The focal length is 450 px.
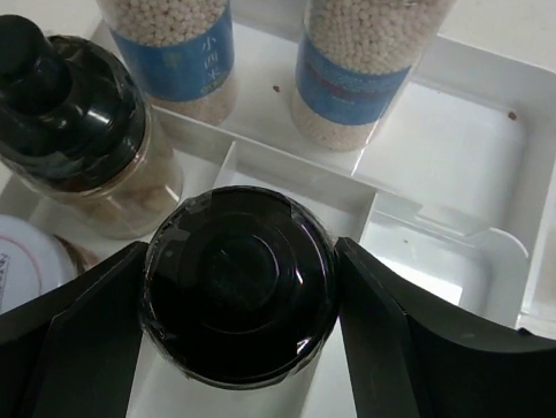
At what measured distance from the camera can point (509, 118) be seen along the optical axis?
0.29 m

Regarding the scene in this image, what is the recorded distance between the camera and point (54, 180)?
163 millimetres

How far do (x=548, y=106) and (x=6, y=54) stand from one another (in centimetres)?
27.5

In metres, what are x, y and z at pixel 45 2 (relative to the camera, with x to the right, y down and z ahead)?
(-0.164, -0.145, 0.304)

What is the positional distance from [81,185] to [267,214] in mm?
85

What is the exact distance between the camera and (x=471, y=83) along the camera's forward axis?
0.921 ft

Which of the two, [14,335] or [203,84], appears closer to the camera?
[14,335]

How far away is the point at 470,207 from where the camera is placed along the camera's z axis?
0.891ft

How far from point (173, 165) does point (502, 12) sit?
25.1cm

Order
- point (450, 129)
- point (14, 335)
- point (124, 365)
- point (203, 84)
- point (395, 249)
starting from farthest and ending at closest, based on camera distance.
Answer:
point (450, 129) > point (395, 249) > point (203, 84) > point (124, 365) > point (14, 335)

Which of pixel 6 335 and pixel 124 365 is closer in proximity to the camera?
pixel 6 335

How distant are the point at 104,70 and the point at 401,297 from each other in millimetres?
131

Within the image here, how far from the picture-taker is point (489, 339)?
69 millimetres

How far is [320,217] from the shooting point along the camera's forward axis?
0.869 ft

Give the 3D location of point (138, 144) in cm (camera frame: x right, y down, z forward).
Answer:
(-5.5, -2.6, 17.7)

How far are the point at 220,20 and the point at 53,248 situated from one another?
0.395 feet

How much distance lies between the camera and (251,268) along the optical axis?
0.388 feet

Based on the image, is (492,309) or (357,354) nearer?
(357,354)

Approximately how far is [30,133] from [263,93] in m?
0.16

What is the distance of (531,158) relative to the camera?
10.59 inches

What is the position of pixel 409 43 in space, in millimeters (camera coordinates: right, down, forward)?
(51, -65, 176)

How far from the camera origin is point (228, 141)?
0.801 feet

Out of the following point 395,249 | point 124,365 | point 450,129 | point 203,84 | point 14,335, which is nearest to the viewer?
point 14,335
